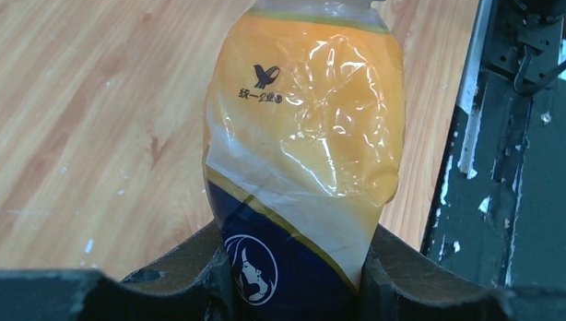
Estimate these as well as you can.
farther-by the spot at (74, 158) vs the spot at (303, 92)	19 cm
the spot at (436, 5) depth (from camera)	37 cm
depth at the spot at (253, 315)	9 cm
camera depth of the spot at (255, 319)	9 cm
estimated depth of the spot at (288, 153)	8 cm
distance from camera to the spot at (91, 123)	28 cm
